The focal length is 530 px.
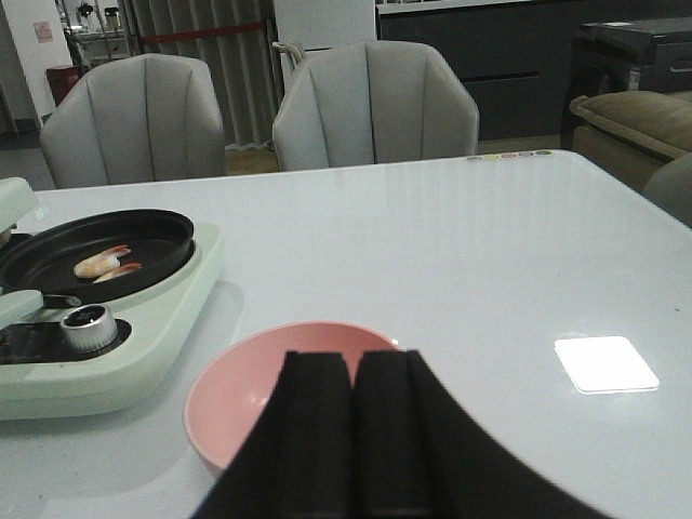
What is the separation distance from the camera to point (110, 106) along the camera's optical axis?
1282 mm

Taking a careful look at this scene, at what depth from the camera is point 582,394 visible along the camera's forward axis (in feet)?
1.16

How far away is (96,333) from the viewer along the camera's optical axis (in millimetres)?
357

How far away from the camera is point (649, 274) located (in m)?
0.48

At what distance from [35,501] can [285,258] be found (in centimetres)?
32.7

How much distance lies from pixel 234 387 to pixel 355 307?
0.17m

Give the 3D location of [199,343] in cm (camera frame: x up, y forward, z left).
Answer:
(-8.1, 44.9, 12.8)

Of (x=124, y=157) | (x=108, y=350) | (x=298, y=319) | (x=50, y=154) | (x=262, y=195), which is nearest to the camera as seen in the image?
(x=108, y=350)

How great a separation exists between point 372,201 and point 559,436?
46.3 centimetres

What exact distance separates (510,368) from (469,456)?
33.0 centimetres

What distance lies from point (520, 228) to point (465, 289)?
0.15 meters

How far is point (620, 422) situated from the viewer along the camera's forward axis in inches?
12.91

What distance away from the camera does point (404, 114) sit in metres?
1.18

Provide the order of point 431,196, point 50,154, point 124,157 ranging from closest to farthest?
point 431,196, point 50,154, point 124,157

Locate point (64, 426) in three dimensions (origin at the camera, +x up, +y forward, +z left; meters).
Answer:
(-0.126, 0.378, 0.202)

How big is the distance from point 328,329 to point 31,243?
0.32 m

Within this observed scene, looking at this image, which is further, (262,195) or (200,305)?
(262,195)

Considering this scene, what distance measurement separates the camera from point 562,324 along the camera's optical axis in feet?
1.39

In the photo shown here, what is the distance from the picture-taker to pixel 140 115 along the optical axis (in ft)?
4.28

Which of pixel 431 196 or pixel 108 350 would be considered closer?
pixel 108 350

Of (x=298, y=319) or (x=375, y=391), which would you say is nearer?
(x=375, y=391)

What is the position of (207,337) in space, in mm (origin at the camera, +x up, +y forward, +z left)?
(-77, 455, 123)

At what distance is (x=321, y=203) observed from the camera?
2.462 feet
